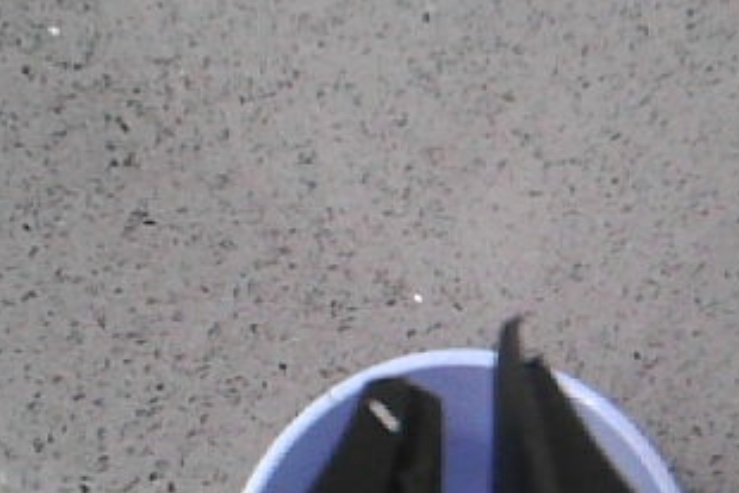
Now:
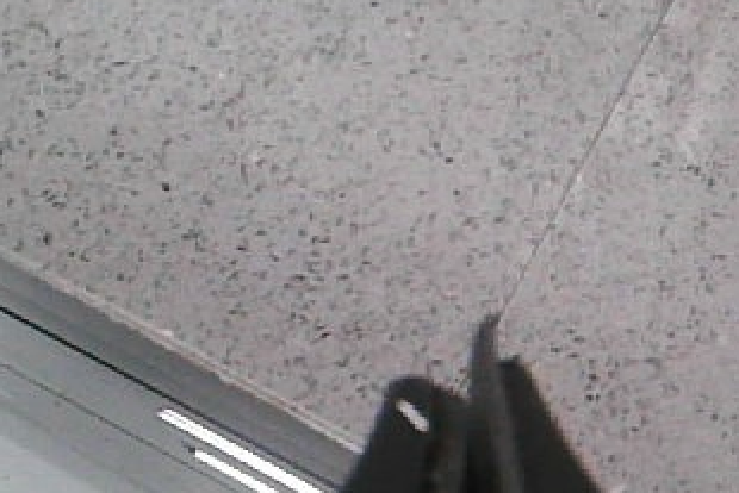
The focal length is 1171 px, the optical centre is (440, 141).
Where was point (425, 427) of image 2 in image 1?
on the gripper
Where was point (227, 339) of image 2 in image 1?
out of view
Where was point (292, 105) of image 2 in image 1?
out of view
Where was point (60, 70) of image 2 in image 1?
out of view
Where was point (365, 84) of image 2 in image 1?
out of view
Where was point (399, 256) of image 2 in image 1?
out of view
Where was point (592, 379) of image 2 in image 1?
out of view
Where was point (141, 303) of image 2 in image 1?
out of view
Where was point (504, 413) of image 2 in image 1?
on the gripper
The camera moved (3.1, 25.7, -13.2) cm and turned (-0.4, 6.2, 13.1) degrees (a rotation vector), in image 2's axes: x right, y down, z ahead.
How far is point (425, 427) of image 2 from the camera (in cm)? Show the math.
In image 1: it moves with the camera, so can't triangulate
Estimated depth ~ 10.0 cm
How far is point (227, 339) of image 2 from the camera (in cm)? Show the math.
In image 1: out of view, so can't triangulate
Estimated depth ~ 31.4 cm
